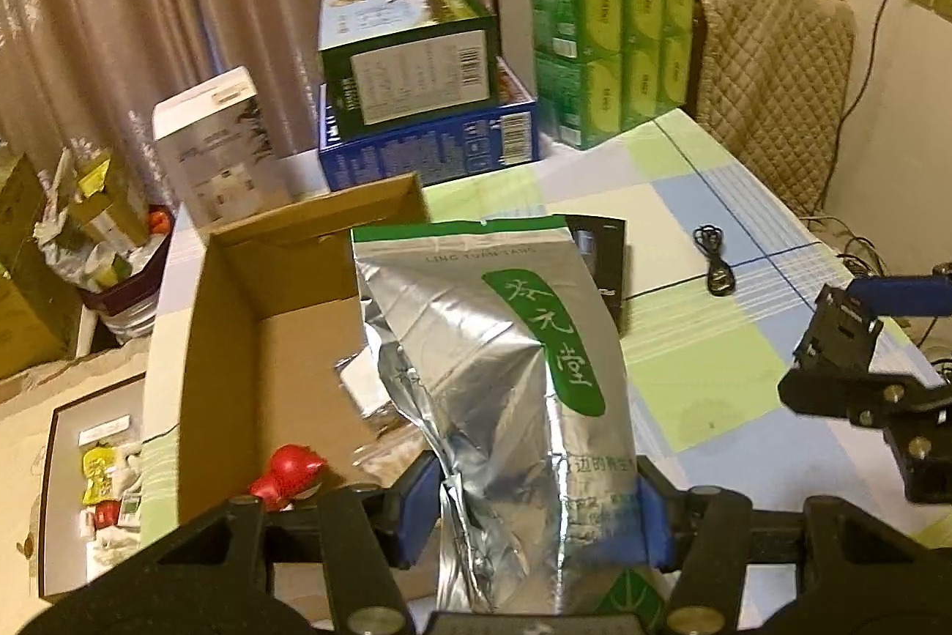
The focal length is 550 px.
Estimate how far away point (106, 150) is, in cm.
91.3
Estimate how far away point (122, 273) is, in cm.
91.9
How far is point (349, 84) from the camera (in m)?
0.541
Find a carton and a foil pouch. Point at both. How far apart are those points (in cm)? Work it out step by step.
Carton: at (258, 323), depth ≈ 53.3 cm
Foil pouch: at (501, 382), depth ≈ 13.6 cm
Offset across the image ≈ 29.1 cm
Depth offset = 53.3 - 13.6 = 39.7 cm
Straight-line distance = √(offset across the image² + depth offset²) = √(29.1² + 39.7²) = 49.2 cm
